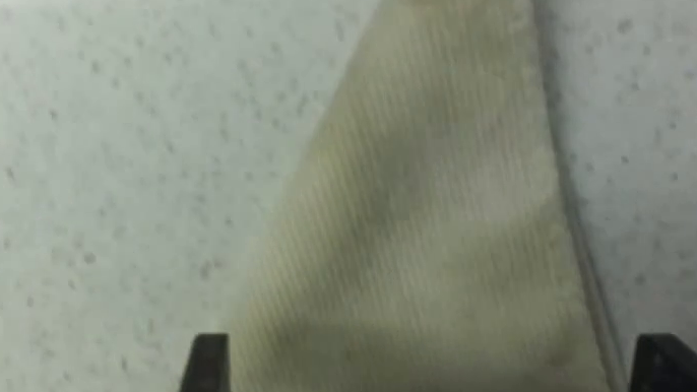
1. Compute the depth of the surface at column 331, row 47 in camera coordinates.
Approximately 18 cm.
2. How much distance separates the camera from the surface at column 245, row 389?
19 cm, roughly.
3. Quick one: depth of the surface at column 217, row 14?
It's 18 cm away.
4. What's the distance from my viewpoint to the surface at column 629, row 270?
19 cm or so.
